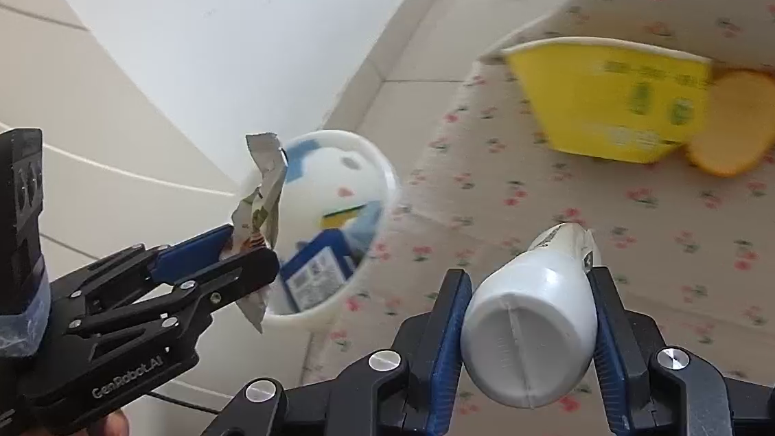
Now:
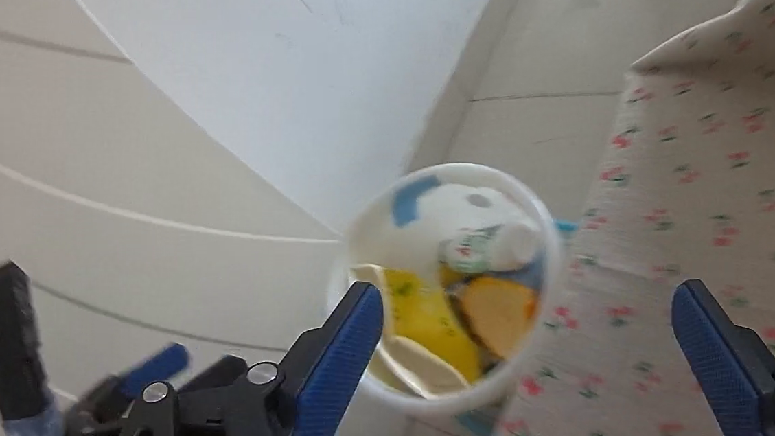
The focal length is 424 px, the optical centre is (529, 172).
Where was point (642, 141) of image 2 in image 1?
[467, 118]
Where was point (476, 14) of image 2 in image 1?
[399, 0]
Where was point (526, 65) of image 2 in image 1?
[439, 52]
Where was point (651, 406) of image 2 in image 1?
hidden
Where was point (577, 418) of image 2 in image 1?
[380, 331]
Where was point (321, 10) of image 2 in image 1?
out of view
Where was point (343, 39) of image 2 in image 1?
[269, 17]
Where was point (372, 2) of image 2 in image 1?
out of view
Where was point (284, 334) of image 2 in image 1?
hidden
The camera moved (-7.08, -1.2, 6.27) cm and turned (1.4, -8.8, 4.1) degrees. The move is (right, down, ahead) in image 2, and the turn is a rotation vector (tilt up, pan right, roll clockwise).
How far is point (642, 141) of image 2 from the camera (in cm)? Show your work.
Same point in image 1: (467, 118)
Lens distortion: small
With the camera's turn undone = (467, 118) rotated by (-1.4, 8.8, -4.1) degrees = (529, 131)
Parallax in x = 529 - 642 = -113 px
Pixels from centre = 529 - 529 = 0 px
Depth = (focal length * move right - pixels from centre * move ahead) / parallax = (424 * (-7.08) - 0 * 6.27) / (-113) = (-3001.92 - 0) / (-113) = -3001.92 / (-113) = 26.6 cm
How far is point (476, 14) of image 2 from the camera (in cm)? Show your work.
Same point in image 1: (399, 0)
Lens distortion: too large to triangulate
Depth: about 86.7 cm
